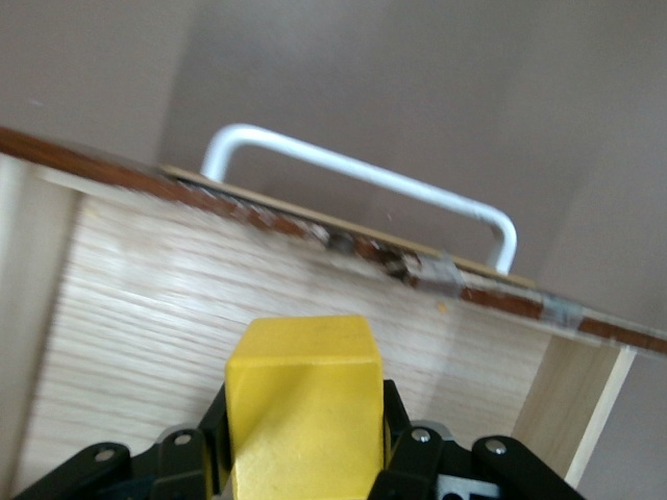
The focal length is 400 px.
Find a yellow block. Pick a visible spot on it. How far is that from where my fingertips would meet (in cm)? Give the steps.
Where the fingertips would meet: at (309, 398), depth: about 16.4 cm
Yellow block: at (304, 375), depth: about 12.6 cm
Forward = object depth - fingertip depth = 12.6 - 16.4 = -3.8 cm
Right of the fingertips: about 0.1 cm
Down from the fingertips: about -2.1 cm
Total distance = sqrt(forward^2 + right^2 + down^2) = sqrt((-3.8)^2 + 0.1^2 + (-2.1)^2) = 4.3 cm
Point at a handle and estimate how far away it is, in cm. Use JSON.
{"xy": [230, 138], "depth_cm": 31.7}
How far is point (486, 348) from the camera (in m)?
0.258
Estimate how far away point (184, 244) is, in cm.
22.6
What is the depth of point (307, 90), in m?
0.315
